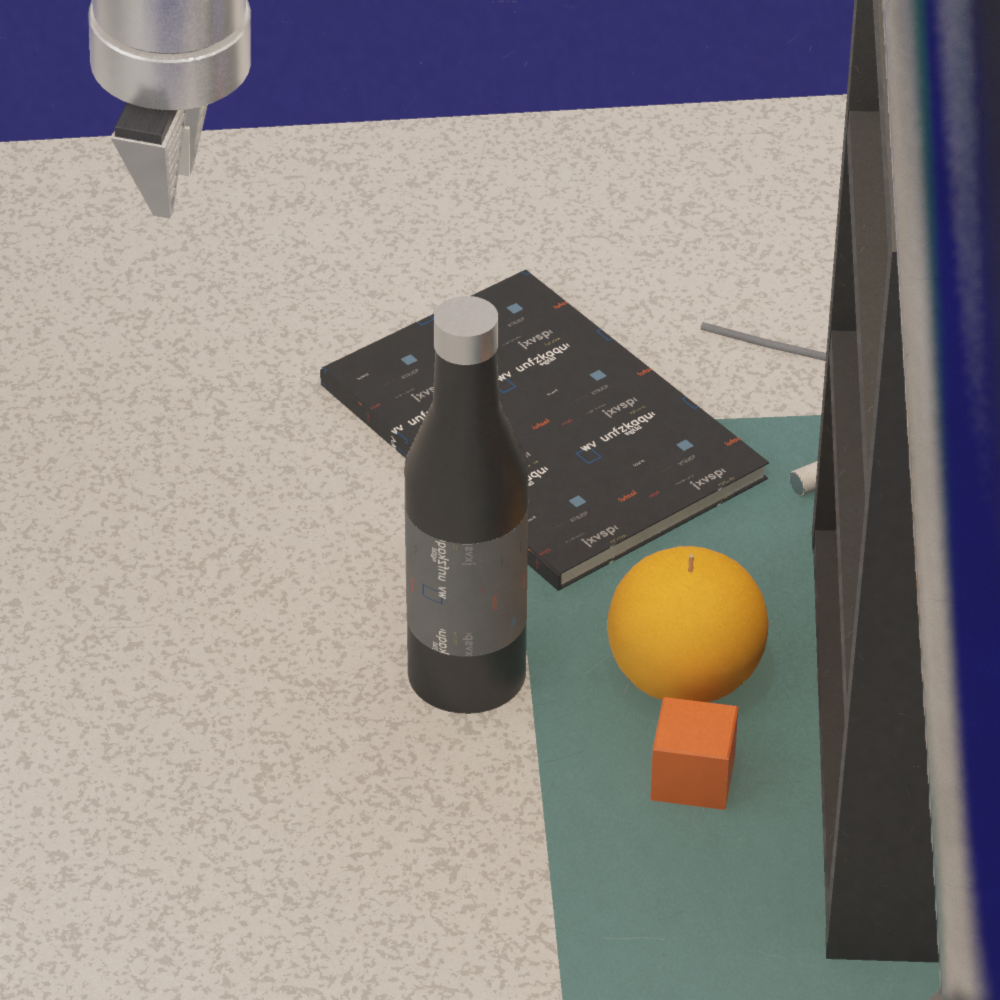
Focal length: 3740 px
(1) Where along the depth axis is the bottle at (466, 525), counting from the camera?
[A] 178cm [B] 17cm [C] 38cm [D] 82cm
Solution: A
(2) the book at (570, 426) further from lens than point (918, 346)
[A] No [B] Yes
Solution: B
(3) Which is closer to the camera if you compare point (965, 134) and point (557, 447)?
[A] point (965, 134) [B] point (557, 447)
Solution: A
